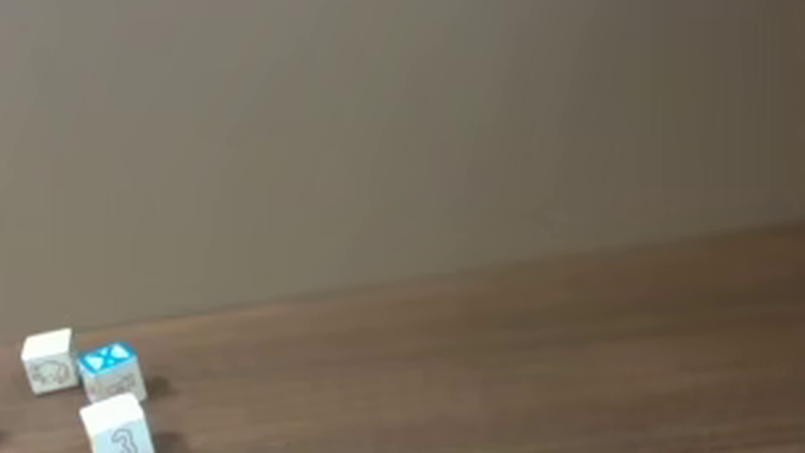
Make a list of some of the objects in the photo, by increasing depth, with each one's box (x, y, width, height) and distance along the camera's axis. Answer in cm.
white letter block: [79, 342, 67, 61], 52.1 cm
white letter block: [21, 328, 58, 67], 55.5 cm

